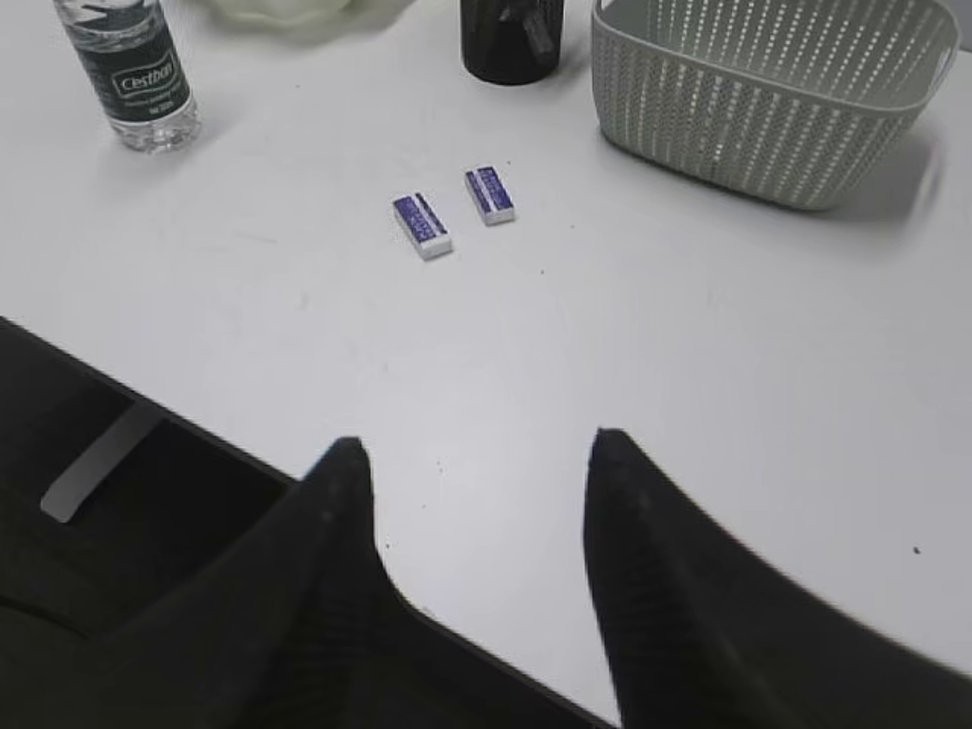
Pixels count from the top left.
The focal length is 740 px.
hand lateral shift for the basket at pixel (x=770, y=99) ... 16.8 cm to the right
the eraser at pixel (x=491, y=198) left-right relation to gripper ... right
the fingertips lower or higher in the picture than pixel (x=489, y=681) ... higher
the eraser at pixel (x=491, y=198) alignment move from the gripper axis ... 1.3 cm to the right, then 4.2 cm down
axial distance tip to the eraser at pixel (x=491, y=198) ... 36.7 cm
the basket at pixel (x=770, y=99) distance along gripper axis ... 33.1 cm
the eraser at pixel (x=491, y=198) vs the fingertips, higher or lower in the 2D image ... higher
